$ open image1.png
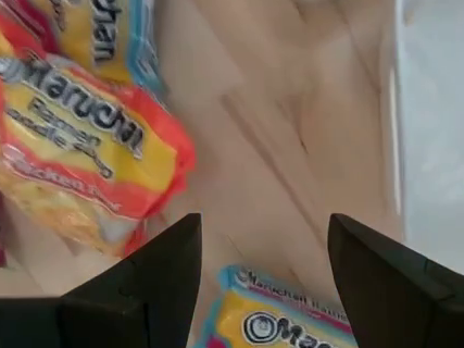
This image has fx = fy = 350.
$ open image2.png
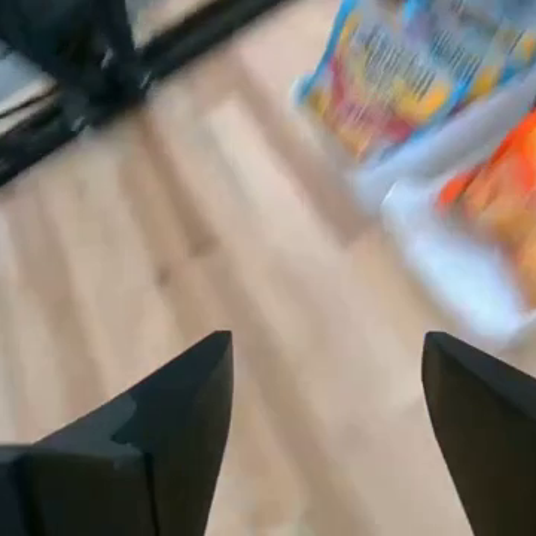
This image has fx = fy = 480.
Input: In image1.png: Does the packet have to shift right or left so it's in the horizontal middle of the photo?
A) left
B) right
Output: B
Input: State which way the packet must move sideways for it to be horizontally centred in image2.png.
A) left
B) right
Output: A
